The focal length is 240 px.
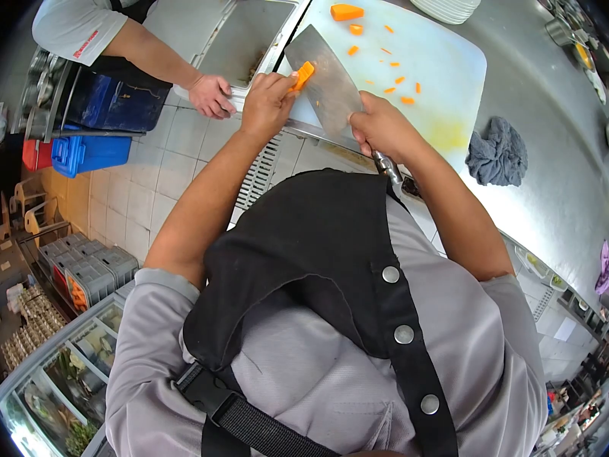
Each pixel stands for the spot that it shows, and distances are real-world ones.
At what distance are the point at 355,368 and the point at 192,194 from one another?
0.951ft

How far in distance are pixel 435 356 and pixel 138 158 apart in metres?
1.76

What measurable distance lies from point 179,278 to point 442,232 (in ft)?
1.16

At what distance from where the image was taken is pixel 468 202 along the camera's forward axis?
0.834ft

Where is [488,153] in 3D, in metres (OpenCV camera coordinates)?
(0.368, -0.156, 0.347)

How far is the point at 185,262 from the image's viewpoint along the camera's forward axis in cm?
26.4

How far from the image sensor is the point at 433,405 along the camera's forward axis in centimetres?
10.3

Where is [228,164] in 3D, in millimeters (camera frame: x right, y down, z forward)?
(-115, -97, 333)

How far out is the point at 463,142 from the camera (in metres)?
0.35

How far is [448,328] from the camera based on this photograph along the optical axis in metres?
0.14

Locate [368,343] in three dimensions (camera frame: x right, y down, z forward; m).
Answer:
(0.044, 0.080, 0.146)

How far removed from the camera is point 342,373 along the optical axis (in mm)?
126

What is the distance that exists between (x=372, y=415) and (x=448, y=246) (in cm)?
26.9

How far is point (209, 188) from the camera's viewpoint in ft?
1.02

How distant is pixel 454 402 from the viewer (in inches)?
4.00

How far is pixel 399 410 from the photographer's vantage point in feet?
0.34
